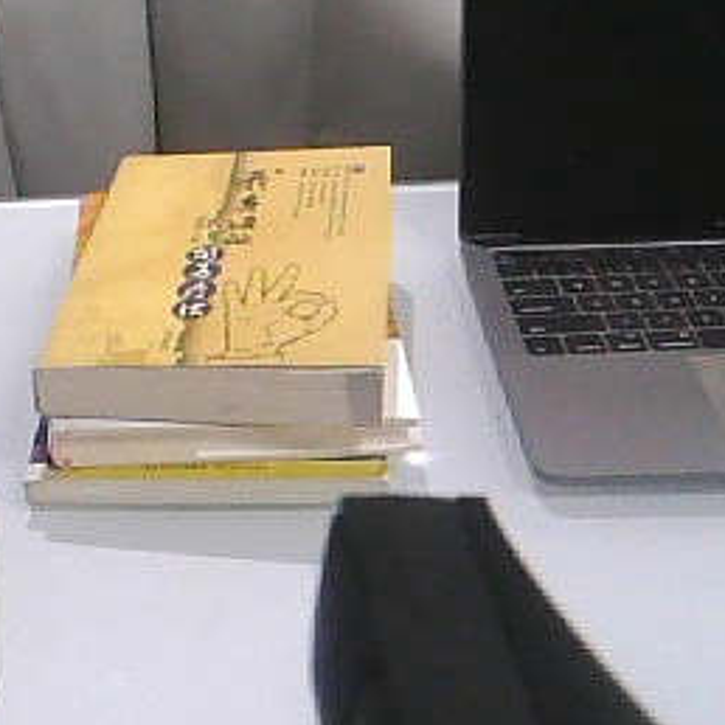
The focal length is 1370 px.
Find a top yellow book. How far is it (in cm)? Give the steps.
Pixel: (229, 285)
Endpoints: (71, 285), (386, 285)
Size in the image = 386 - 71 = 315 px
Physical size: about 14.3 cm
Distance from the camera = focal length * physical size / size in the image = 1370 * 14.3 / 315 = 62.2 cm
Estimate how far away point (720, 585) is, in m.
0.528
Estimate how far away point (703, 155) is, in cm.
73.8
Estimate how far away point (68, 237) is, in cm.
81.2
